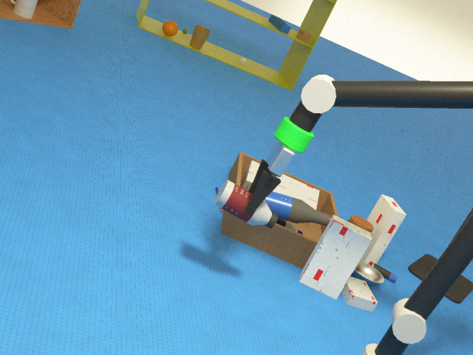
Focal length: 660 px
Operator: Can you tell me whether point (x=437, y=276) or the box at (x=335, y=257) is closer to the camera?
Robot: point (x=437, y=276)
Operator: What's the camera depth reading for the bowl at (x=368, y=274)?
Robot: ~5.6 feet
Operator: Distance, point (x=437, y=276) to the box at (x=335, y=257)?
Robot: ~1.0 feet
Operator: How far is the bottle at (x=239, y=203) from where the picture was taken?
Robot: ~4.1 feet
